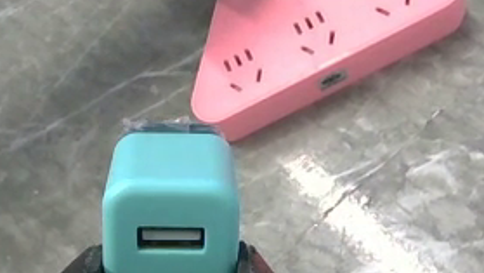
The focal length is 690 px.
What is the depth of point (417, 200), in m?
0.33
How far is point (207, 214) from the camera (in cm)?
12.6
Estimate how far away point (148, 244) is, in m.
0.13
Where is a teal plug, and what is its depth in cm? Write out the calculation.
Position in the image: (172, 199)
Edge pixels: (103, 246), (238, 246)
Size in the image = 238 - 103 = 135 px
Actual size ≈ 2.5 cm
Distance from the camera = focal length × actual size / size in the image = 690 × 2.5 / 135 = 12.8 cm
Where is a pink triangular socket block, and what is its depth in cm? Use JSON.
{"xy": [323, 4], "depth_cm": 35.7}
